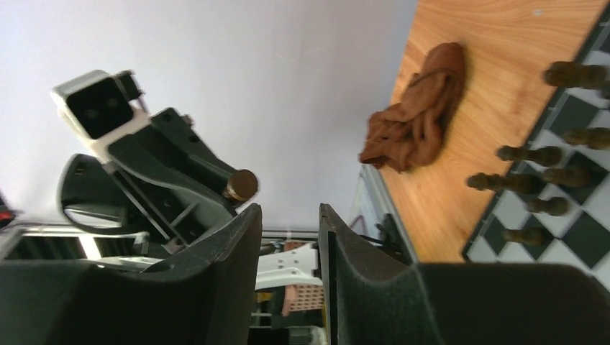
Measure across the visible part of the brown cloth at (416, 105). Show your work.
True size ≈ 21.2 cm
Endpoints: (391, 167), (441, 44)
Size in pixels = √((441 − 391)² + (167 − 44)²) = 133 px
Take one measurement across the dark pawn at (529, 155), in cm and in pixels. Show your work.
True size ≈ 5.1 cm
Endpoints: (496, 155), (562, 156)
Size in pixels = √((562 − 496)² + (156 − 155)²) = 66 px
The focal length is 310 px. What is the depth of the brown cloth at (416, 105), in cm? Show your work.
Depth = focal length × true size / size in pixels = 310 × 21.2 / 133 = 49.4 cm
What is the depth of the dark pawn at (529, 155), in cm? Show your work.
Depth = focal length × true size / size in pixels = 310 × 5.1 / 66 = 24.0 cm
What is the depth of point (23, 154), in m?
0.729
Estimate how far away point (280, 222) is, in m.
0.897
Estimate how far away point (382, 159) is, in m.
0.591
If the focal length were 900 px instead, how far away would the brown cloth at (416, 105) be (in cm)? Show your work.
Depth = focal length × true size / size in pixels = 900 × 21.2 / 133 = 143.5 cm
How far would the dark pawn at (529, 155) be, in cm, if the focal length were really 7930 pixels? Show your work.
Depth = focal length × true size / size in pixels = 7930 × 5.1 / 66 = 612.8 cm
